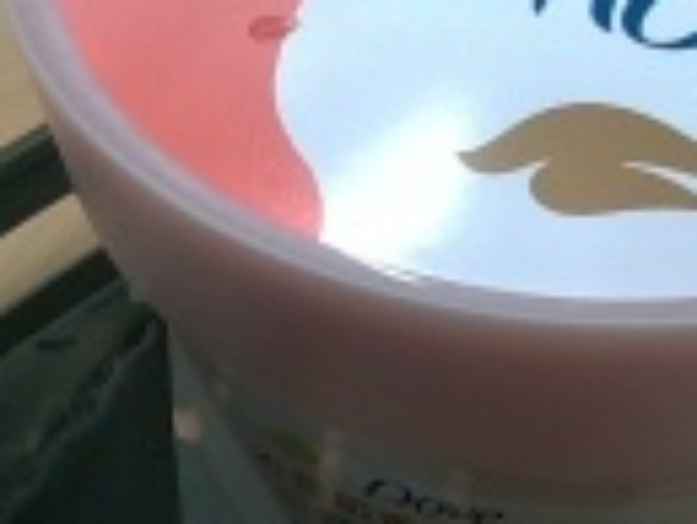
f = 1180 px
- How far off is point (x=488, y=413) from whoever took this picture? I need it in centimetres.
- 7.1 centimeters.
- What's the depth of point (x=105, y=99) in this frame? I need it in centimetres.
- 7.6 centimeters.
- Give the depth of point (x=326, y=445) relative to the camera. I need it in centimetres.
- 8.2 centimeters.
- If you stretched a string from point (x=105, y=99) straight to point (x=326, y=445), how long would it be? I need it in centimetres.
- 2.7 centimeters.
